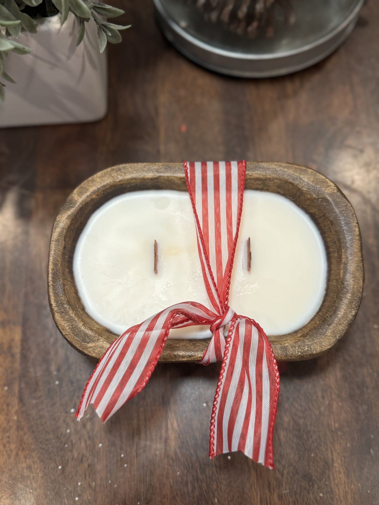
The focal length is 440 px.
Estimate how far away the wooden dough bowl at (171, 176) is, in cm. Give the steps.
Opposite edges: (49, 261), (363, 261)
Real span ≈ 27.0 cm
Span in pixels = 363 - 49 = 314 px
Distance = focal length · real span / span in pixels = 440 · 27.0 / 314 = 37.8 cm
